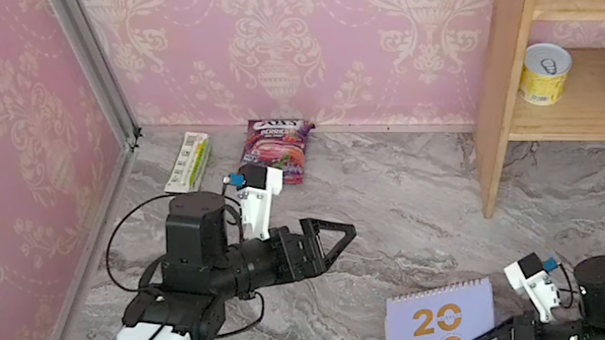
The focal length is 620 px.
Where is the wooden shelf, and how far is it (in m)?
(592, 114), 0.956 m
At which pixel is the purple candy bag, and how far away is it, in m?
(288, 154), 1.147 m
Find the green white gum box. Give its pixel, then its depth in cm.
(185, 175), 110.4 cm
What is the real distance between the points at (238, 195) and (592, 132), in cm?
52.9
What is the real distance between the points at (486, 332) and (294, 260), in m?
0.26
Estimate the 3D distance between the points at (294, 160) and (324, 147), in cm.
8.3
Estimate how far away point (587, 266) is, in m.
0.68
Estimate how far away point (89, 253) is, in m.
1.11
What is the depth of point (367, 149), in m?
1.21
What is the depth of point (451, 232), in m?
1.08
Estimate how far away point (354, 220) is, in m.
1.09
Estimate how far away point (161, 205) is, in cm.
111.4
